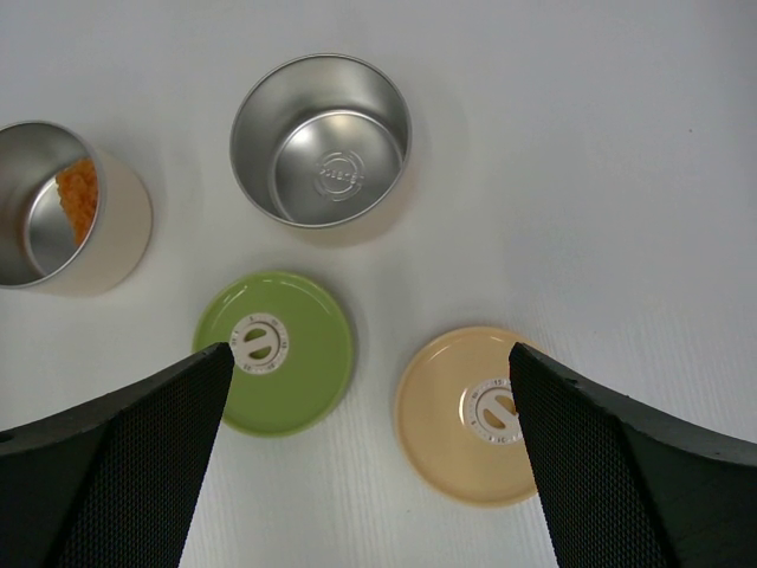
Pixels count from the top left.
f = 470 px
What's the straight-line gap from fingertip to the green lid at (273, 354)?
18.9 cm.
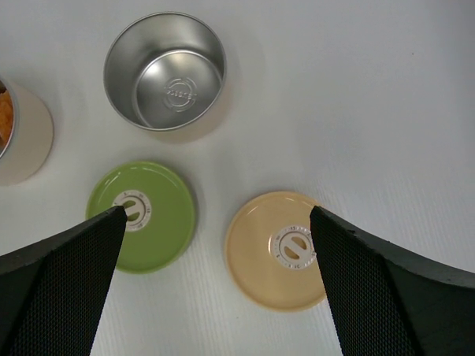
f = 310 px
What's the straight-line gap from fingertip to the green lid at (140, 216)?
18.8 cm.
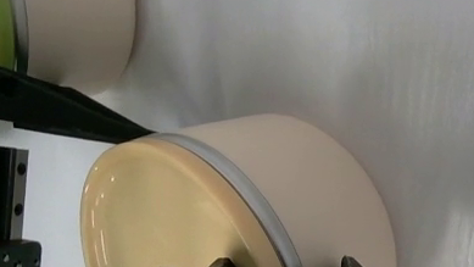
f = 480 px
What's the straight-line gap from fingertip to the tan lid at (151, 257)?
5.6 cm.
